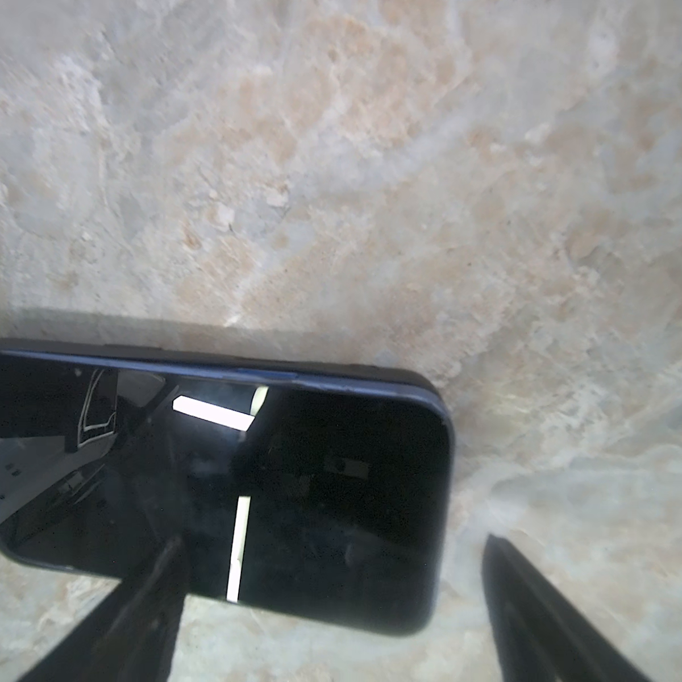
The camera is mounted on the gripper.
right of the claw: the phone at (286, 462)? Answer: No.
